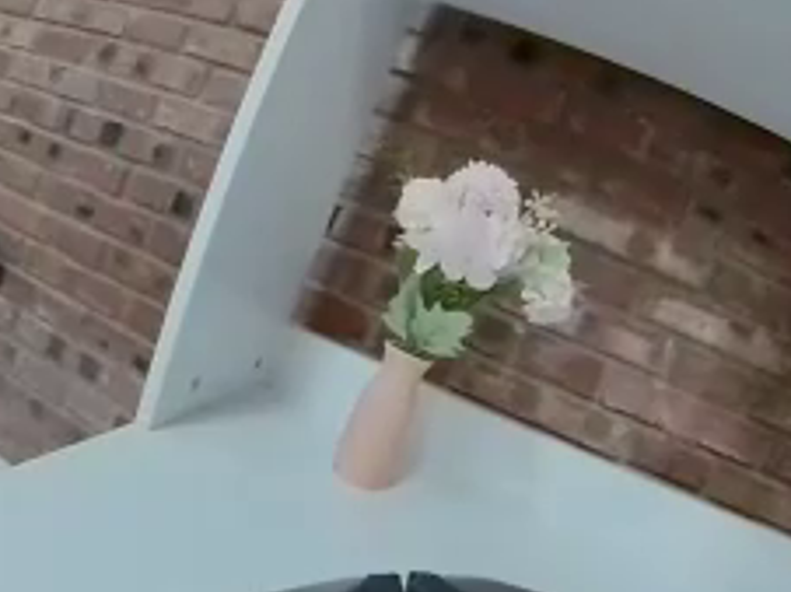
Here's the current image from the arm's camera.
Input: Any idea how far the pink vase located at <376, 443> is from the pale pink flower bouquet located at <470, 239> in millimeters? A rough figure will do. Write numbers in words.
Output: Two hundred ten millimetres.
